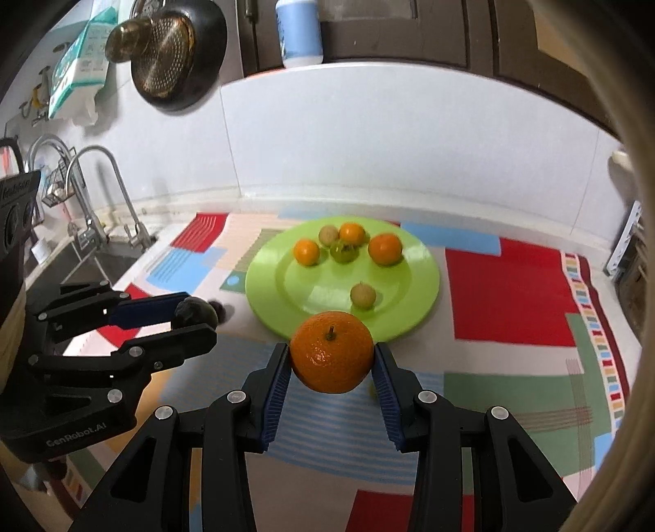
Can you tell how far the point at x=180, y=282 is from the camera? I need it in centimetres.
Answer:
About 30.9 cm.
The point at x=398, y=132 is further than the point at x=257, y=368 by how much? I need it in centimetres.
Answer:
About 6.8 cm.
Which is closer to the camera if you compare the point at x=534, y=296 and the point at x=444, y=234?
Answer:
The point at x=534, y=296.
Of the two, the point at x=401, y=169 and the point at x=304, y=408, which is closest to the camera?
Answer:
The point at x=304, y=408.
